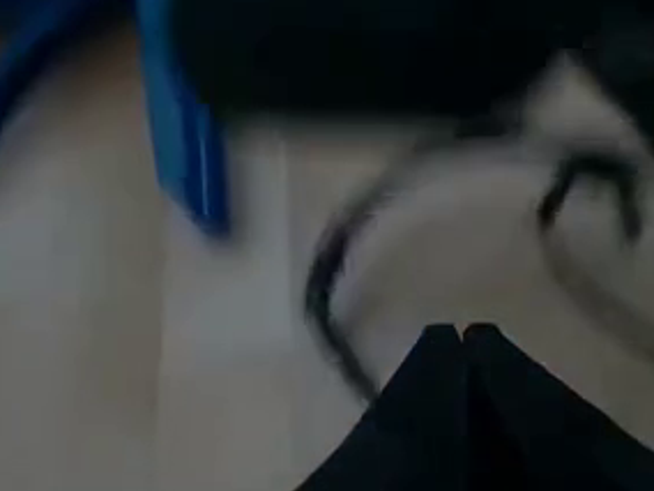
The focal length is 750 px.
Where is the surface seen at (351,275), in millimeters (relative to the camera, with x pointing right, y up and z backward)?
(8, -9, -238)

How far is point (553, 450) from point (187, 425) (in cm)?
17.6

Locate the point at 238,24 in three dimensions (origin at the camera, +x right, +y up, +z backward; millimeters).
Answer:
(-12, 30, -101)

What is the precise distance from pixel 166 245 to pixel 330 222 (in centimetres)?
5.7

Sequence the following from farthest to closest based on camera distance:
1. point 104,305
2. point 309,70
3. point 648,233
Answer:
point 104,305
point 648,233
point 309,70

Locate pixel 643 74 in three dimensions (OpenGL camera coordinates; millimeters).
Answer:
(72, 39, -164)

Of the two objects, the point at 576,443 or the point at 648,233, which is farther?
the point at 648,233

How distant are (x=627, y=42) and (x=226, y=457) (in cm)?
15.6

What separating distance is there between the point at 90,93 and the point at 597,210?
0.197 m

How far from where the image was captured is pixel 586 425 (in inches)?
2.81

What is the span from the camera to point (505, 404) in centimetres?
7.7

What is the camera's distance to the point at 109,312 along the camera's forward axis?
0.252 metres

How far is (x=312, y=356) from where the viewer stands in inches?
9.01

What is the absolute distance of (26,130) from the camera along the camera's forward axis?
0.297 metres

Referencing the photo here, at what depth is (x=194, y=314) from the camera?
0.245 metres

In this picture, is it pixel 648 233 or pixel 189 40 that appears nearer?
pixel 189 40

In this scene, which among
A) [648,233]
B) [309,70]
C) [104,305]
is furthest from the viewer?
[104,305]

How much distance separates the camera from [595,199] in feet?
0.756

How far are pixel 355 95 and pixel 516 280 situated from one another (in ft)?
0.473

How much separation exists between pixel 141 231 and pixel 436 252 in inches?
4.05

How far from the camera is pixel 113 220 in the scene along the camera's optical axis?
0.269 metres

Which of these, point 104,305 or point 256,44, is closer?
point 256,44

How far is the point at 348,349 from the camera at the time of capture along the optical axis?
0.745 ft
